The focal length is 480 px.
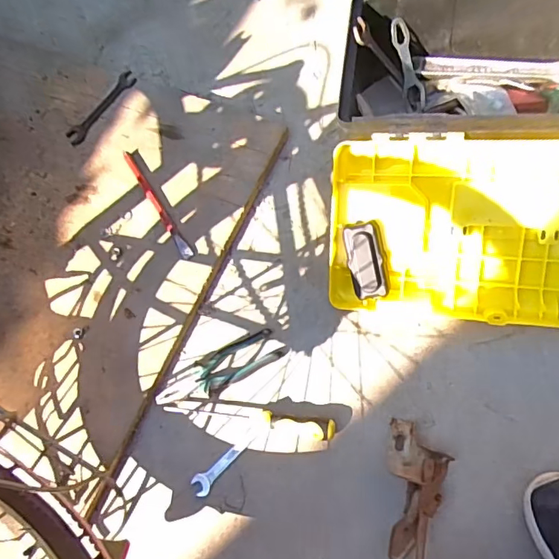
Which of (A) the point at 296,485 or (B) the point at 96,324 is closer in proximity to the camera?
(A) the point at 296,485

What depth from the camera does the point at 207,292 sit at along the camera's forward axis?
75.4 cm

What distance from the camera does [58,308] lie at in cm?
79.0

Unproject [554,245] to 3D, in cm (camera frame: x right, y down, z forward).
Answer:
(35.2, -4.3, 61.3)

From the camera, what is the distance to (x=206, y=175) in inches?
31.66

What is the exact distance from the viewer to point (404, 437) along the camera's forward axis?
2.041 feet

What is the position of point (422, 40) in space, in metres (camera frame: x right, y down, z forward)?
(0.216, -0.361, 0.725)

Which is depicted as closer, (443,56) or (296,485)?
(296,485)

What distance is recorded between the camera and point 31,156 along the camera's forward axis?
0.903 metres

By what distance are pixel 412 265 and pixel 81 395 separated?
52.8 centimetres

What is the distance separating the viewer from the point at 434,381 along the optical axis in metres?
0.650

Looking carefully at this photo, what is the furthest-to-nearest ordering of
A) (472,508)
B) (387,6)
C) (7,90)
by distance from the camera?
(7,90) → (387,6) → (472,508)

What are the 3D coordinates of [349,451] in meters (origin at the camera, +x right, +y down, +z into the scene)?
(0.095, 0.233, 0.649)

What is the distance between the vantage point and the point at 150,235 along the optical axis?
794mm

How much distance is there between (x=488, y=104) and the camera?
721mm

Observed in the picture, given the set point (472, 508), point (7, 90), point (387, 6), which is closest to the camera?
point (472, 508)

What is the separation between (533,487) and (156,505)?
497mm

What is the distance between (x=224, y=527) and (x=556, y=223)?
59.3 centimetres

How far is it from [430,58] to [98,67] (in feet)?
2.079

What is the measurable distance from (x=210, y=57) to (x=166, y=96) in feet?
0.395

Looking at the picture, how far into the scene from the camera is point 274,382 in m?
0.697

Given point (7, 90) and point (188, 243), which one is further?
point (7, 90)

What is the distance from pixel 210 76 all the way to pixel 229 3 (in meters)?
0.175
